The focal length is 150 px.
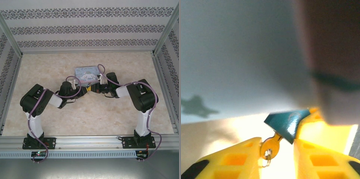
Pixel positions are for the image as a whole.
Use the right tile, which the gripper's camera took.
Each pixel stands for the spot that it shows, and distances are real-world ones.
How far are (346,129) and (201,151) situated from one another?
0.091 metres

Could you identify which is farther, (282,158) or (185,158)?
(282,158)

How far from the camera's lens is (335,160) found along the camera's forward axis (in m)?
0.063

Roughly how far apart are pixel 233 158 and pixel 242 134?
5.2 centimetres

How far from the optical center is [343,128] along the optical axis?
88 mm

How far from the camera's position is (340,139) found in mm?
89

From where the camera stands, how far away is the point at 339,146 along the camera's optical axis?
9.0 cm

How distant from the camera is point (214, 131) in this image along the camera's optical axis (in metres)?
0.102

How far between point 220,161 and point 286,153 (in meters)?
0.129

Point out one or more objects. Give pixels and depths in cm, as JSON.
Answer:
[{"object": "key", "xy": [270, 148], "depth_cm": 8.6}]

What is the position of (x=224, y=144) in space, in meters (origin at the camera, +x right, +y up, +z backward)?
(-0.033, -0.040, -0.108)

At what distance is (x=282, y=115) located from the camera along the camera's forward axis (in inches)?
3.49

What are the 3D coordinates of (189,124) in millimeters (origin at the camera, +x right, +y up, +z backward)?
(-48, -21, -89)

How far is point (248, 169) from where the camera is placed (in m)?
0.057

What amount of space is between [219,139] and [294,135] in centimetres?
5.3

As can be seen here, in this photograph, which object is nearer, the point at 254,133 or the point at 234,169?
the point at 234,169

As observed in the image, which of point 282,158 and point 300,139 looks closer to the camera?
point 300,139

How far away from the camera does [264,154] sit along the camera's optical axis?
0.085m
